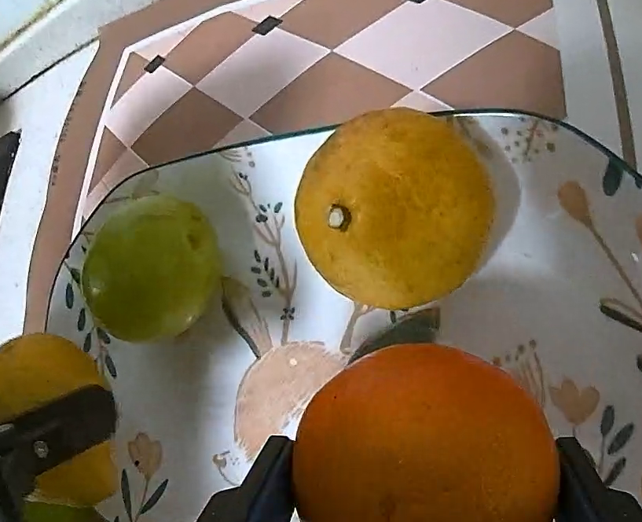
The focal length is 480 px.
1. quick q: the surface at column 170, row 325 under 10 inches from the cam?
Yes.
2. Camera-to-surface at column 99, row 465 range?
About 5.7 inches.
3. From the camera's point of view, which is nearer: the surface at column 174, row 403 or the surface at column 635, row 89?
The surface at column 635, row 89.
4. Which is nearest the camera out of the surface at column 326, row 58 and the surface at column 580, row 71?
The surface at column 580, row 71.
